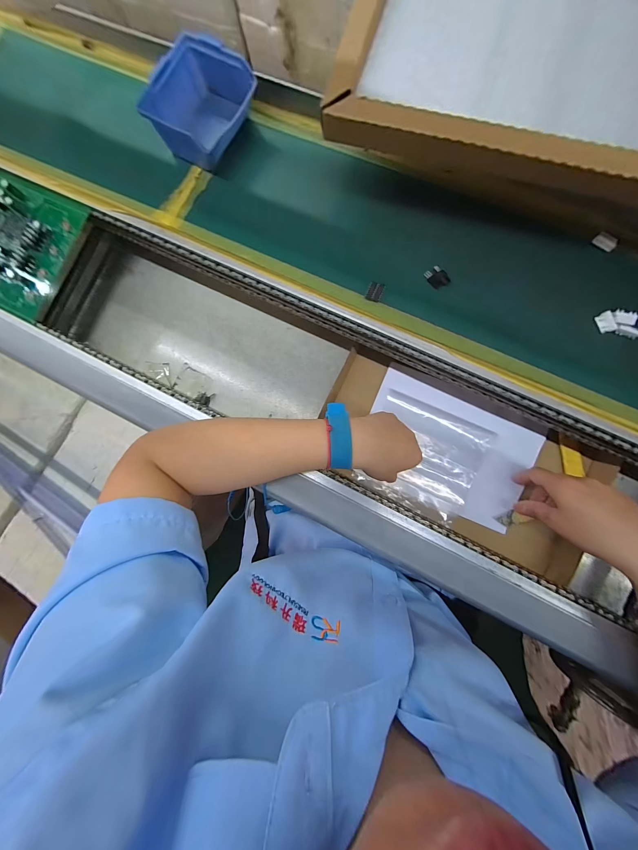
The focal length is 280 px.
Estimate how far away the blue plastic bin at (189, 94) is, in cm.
31.7
